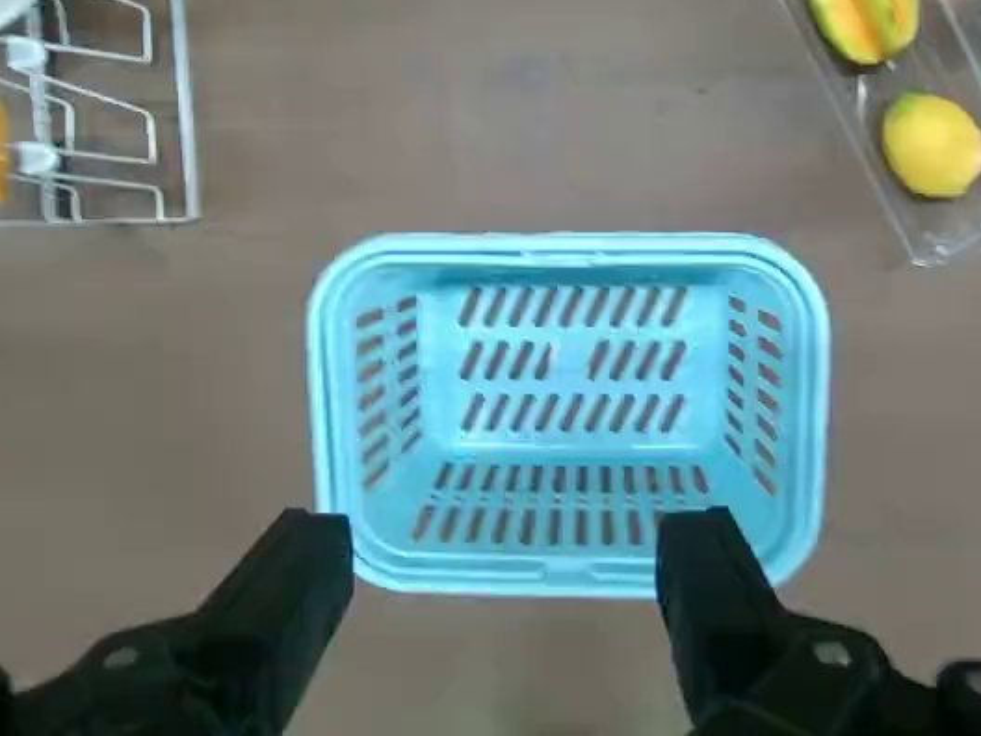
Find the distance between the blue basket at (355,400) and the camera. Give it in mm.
482 mm
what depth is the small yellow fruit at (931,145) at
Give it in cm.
53.4 cm
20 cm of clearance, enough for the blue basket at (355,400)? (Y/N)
N
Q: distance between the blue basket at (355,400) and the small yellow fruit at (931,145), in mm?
457 mm
